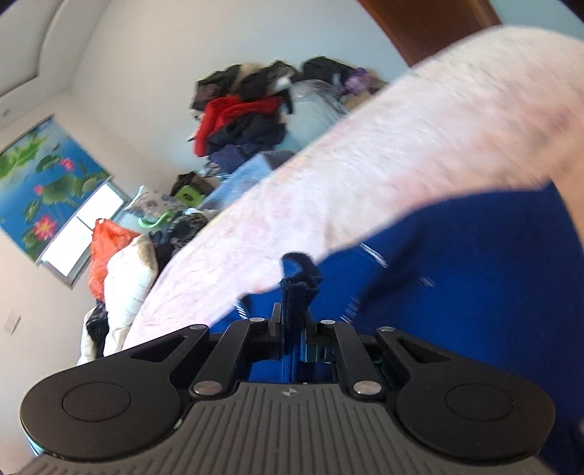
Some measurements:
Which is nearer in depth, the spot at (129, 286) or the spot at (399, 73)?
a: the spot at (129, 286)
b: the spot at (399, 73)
a: the spot at (129, 286)
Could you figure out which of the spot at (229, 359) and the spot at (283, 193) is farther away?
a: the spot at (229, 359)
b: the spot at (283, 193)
b: the spot at (283, 193)
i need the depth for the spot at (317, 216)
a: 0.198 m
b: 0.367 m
b: 0.367 m
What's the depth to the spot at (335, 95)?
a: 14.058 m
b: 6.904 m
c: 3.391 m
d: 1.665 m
d: 1.665 m
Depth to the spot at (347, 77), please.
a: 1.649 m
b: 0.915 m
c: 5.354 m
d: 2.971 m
a: 1.649 m
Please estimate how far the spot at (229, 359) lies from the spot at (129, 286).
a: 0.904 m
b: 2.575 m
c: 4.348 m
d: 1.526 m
a: 0.904 m
